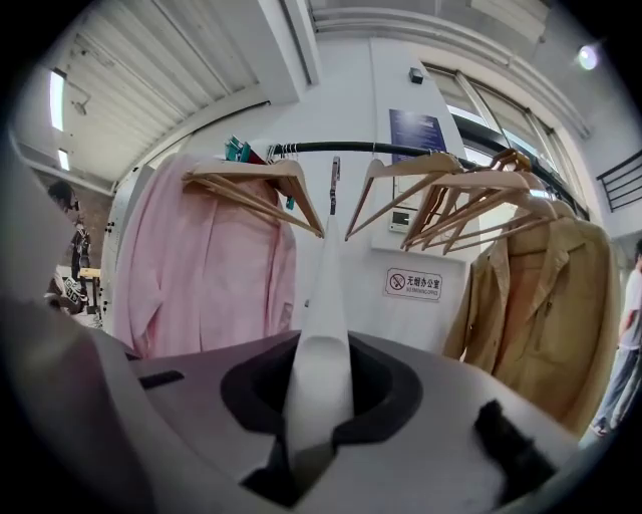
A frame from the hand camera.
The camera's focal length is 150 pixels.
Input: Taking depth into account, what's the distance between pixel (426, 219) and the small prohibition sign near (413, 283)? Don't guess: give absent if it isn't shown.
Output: That's roughly 29.0 centimeters.
